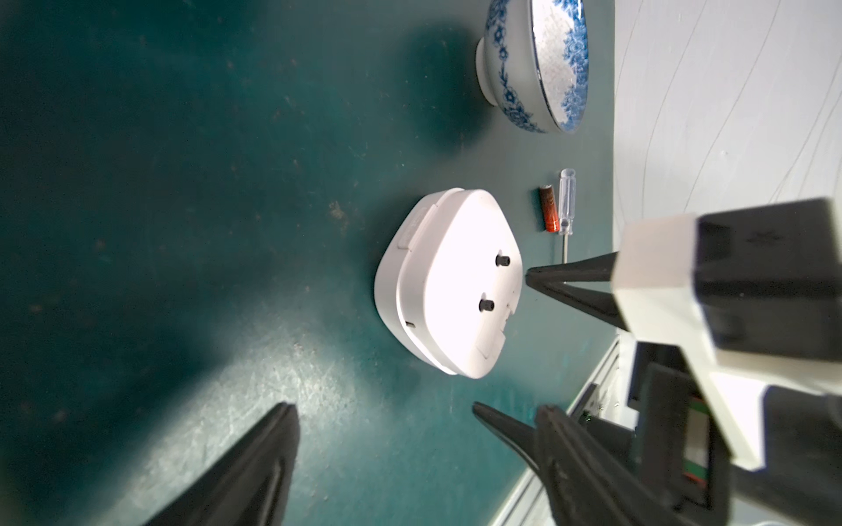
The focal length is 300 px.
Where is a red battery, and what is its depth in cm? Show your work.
Location: (548, 196)
Edges: (545, 185), (553, 232)
Span in pixels = sqrt((553 - 545)**2 + (232 - 185)**2) = 48 px
Real span ~ 4.8 cm
Depth = focal length * real span / span in pixels = 300 * 4.8 / 48 = 30.0 cm
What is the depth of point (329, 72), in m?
0.134
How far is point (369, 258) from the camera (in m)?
0.154
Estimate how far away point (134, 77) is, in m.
0.088
